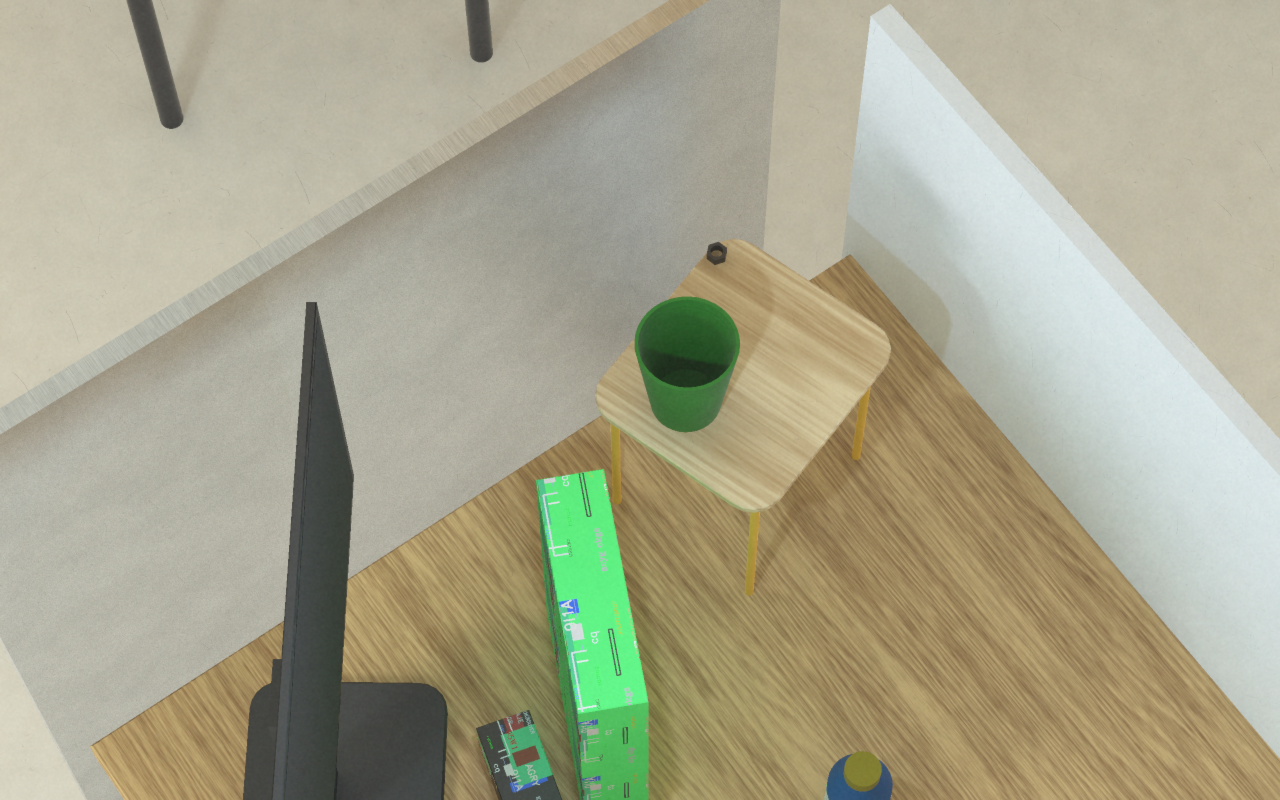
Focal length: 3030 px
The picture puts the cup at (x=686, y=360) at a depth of 8.2 feet.
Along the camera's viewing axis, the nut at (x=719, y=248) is 8.4 feet out.
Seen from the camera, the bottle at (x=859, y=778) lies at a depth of 8.0 feet.
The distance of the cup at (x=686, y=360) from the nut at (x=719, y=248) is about 0.4 feet.
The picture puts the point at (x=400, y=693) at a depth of 8.5 feet.
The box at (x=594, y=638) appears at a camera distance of 7.6 feet.
